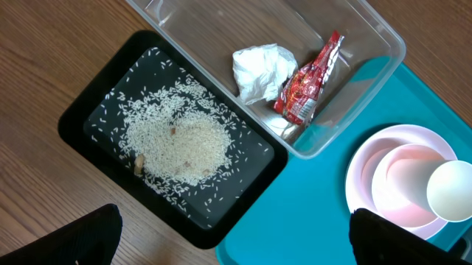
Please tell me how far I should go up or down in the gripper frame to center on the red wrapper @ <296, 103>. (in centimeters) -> For the arm to point straight at the red wrapper @ <296, 103>, its up/down shift in the tool frame is 3.6 cm down.
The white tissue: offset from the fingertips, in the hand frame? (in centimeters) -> The three-part move needed to put the fingertips on the white tissue is 3.5 cm right, 1.7 cm up and 24.7 cm forward.
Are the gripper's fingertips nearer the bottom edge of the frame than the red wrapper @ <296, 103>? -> Yes.
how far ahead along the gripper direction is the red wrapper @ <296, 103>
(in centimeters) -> The gripper's remaining advance to be level with the red wrapper is 24.2 cm.
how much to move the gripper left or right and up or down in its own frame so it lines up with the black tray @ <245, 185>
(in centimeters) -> Aligning the claw with the black tray @ <245, 185> in the gripper frame takes 1.2 cm right and 16.1 cm down.
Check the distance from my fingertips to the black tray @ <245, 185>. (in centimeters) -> The gap from the gripper tips to the black tray @ <245, 185> is around 27.6 cm.
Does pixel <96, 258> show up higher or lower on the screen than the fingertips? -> In the picture, pixel <96, 258> appears lower than the fingertips.
